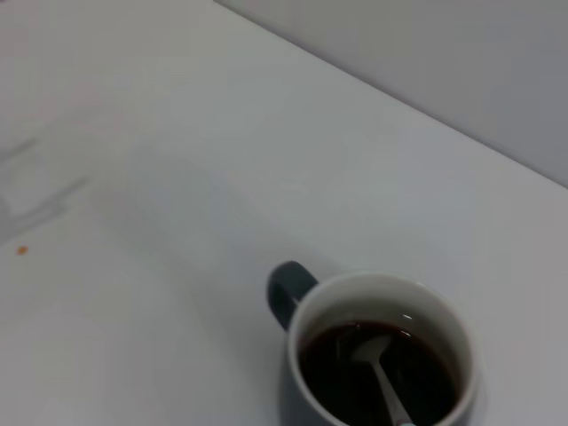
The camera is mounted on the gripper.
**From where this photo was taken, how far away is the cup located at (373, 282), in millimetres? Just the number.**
251

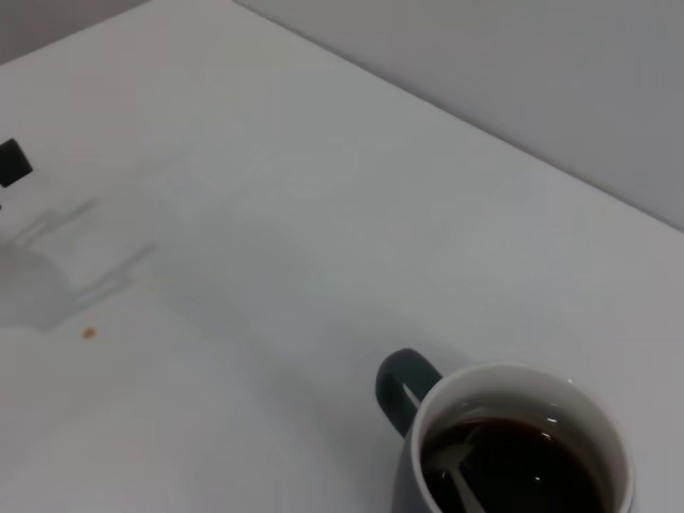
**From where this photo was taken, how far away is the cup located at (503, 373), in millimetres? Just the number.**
262

